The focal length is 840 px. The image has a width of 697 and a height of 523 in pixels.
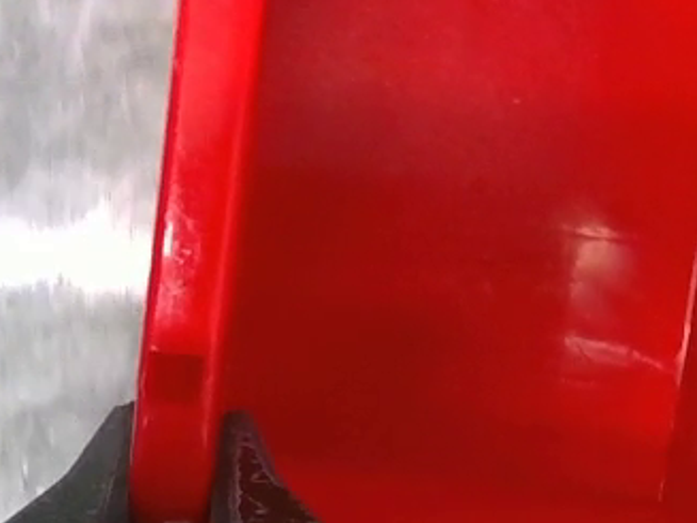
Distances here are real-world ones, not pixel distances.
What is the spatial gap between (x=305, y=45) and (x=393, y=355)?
0.221ft

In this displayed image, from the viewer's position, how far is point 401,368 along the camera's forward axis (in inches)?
7.21

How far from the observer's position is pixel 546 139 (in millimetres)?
185

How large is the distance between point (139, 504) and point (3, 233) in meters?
0.096

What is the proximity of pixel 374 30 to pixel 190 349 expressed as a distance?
0.099 meters

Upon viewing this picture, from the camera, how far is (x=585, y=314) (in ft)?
0.618

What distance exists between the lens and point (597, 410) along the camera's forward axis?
19.0 centimetres

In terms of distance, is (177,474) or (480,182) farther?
(480,182)

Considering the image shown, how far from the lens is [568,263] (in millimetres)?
187

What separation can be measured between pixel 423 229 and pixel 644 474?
0.073 metres

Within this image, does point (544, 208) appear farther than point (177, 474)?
Yes

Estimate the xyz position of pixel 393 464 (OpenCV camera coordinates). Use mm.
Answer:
(10, 44, 183)

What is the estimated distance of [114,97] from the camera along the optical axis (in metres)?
0.173

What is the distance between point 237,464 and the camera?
110mm

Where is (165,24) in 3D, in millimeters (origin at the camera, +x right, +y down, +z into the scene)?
(-38, -49, 174)

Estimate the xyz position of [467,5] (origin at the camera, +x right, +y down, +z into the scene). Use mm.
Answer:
(24, -52, 181)

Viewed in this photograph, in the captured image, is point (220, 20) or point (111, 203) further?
point (111, 203)

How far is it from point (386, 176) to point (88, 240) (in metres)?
0.064

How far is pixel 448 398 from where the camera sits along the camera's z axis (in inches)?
7.29

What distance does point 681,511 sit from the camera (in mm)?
181

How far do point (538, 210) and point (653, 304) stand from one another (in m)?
0.033
